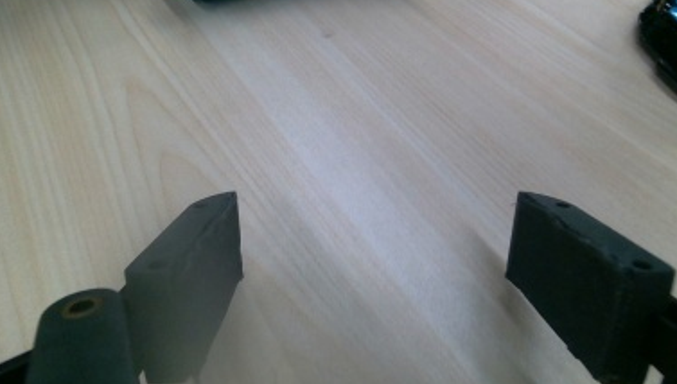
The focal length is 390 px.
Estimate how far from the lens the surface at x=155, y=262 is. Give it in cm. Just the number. 6.4
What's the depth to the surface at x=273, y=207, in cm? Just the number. 12.5
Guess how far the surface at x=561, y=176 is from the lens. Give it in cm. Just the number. 12.4
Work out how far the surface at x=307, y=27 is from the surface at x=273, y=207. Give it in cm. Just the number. 8.6
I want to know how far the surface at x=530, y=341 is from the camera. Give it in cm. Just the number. 10.0
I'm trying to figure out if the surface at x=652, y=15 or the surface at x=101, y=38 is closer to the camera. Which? surface at x=652, y=15
